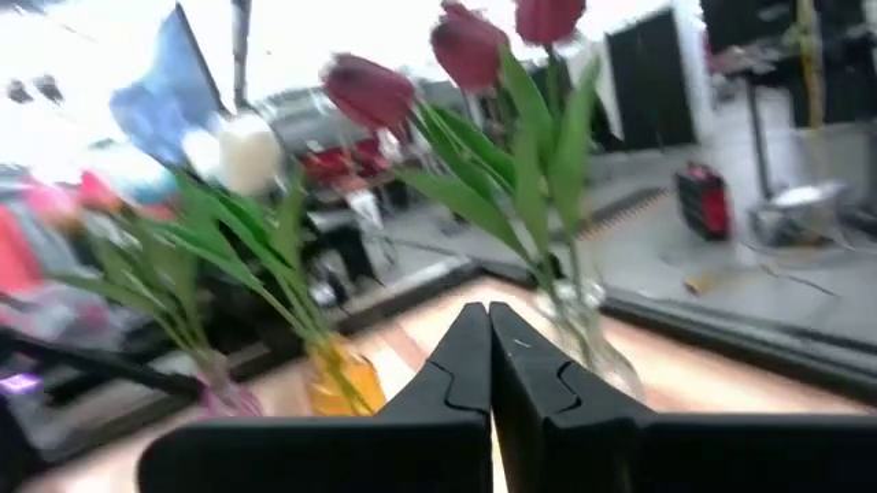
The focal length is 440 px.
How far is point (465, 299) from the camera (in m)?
0.742
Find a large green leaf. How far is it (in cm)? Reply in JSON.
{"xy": [567, 166], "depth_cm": 23.9}
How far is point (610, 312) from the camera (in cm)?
53.6
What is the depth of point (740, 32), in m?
2.592
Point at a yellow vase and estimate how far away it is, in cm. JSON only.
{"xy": [336, 360], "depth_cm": 38.1}
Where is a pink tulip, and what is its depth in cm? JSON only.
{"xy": [370, 91], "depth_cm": 21.7}
